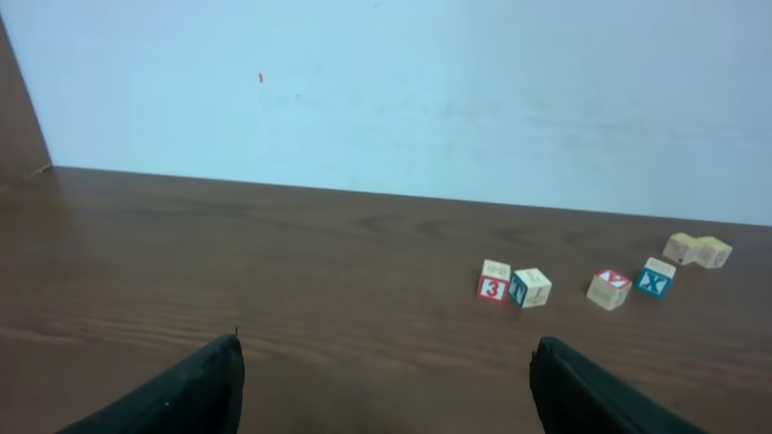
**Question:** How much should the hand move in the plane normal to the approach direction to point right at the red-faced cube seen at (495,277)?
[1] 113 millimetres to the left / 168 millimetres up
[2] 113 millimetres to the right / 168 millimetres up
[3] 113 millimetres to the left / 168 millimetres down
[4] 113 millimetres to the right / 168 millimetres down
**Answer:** [4]

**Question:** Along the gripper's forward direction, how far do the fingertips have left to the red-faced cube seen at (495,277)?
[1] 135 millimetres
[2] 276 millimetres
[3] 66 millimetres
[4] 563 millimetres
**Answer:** [2]

